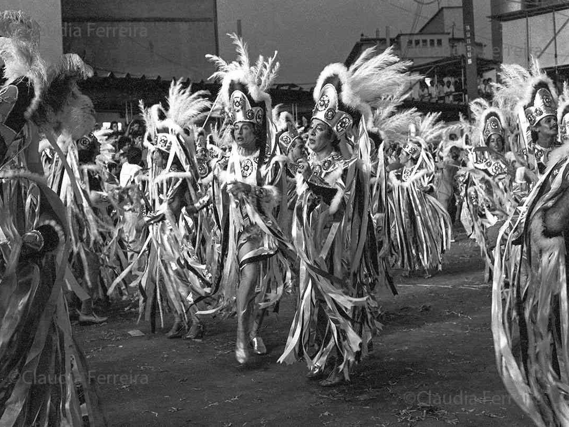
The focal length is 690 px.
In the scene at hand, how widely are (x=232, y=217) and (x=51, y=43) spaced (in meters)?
10.4

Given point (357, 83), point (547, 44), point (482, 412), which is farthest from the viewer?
point (547, 44)

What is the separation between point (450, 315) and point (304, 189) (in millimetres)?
2584

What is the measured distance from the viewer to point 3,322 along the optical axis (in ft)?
8.91

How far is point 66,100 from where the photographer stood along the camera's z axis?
3.17m

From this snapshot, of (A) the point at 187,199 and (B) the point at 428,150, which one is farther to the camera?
(B) the point at 428,150

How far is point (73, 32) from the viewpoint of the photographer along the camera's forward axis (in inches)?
803

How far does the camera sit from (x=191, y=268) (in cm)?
617

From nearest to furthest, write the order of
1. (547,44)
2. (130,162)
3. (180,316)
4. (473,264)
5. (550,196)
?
(550,196) → (180,316) → (130,162) → (473,264) → (547,44)

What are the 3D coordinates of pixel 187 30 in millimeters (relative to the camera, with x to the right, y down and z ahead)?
(-2943, -5542, 20714)

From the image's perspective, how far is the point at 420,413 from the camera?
384 centimetres

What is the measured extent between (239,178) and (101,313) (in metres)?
2.98

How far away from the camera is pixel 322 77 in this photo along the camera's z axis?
483 centimetres

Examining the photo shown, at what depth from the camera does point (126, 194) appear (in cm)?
793

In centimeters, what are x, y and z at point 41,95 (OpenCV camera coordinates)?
(-107, -52, 301)

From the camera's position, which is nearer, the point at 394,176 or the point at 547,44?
the point at 394,176

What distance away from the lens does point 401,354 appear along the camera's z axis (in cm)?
518

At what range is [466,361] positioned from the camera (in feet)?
16.0

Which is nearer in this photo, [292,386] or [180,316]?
[292,386]

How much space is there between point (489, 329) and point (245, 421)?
2.83 metres

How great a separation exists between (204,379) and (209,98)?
11928mm

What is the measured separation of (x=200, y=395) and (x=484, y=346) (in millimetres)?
2256

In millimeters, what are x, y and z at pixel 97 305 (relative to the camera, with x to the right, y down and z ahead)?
(-2003, 987, 7315)
